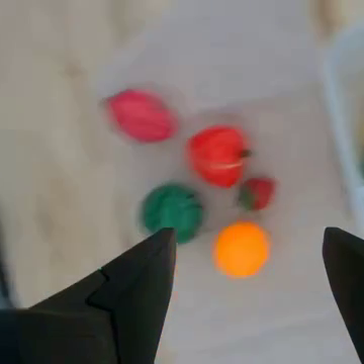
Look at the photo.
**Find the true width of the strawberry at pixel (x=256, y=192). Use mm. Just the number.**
34

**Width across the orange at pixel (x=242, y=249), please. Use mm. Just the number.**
54

